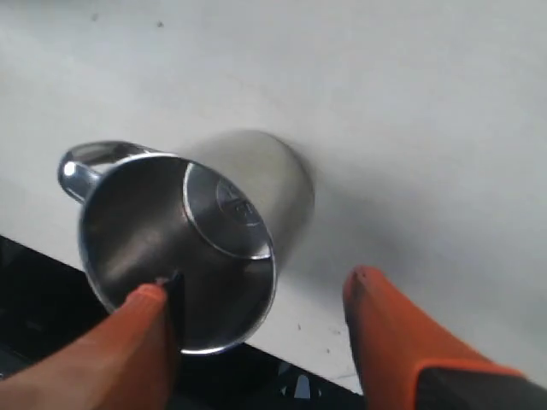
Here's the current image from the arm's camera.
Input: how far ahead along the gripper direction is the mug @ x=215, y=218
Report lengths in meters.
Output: About 0.120 m.
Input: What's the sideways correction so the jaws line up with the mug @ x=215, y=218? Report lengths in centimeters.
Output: 3.1 cm left.
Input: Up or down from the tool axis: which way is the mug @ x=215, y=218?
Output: Down.
